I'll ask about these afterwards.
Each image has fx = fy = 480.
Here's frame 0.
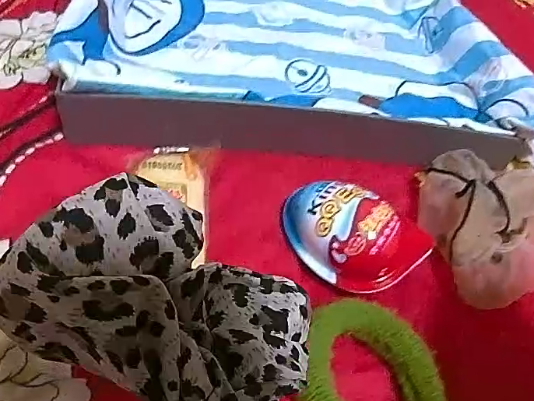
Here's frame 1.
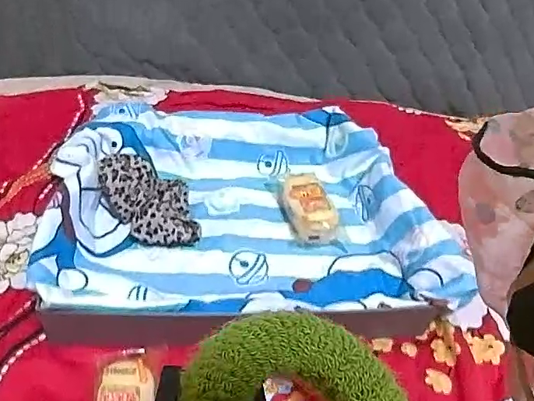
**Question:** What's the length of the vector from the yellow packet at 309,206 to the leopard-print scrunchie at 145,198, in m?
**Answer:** 0.151

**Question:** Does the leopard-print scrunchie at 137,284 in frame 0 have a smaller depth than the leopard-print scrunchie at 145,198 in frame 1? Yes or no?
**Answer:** Yes.

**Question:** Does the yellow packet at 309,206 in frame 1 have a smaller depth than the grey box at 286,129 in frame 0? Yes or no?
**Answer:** No.

